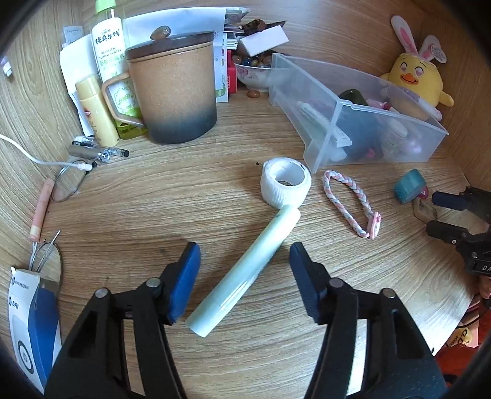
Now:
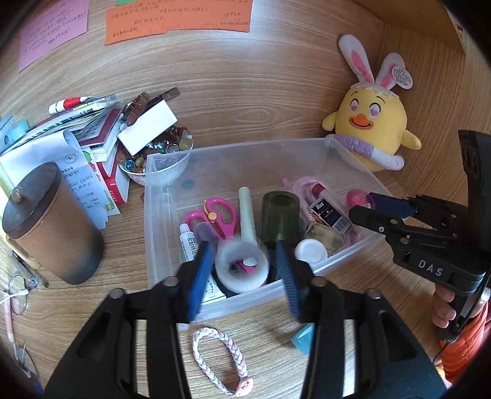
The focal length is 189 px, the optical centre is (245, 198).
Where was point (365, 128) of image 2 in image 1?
[413, 83]
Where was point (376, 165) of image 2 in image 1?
[423, 112]
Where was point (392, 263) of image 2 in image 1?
[440, 179]
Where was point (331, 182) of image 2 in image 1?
hidden
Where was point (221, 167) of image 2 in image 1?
[321, 77]
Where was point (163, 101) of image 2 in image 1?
[279, 26]
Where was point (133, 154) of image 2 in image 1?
[250, 56]
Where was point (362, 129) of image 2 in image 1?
[410, 84]
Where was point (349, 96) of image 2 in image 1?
[399, 60]
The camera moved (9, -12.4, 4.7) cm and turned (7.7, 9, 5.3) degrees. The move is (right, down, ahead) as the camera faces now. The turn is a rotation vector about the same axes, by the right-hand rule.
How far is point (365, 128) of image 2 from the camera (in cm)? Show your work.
In image 1: (413, 83)
Lens distortion: too large to triangulate
Estimated depth ≈ 26.1 cm
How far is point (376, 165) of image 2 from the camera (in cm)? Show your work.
In image 1: (423, 112)
Lens distortion: too large to triangulate
Estimated depth ≈ 27.3 cm
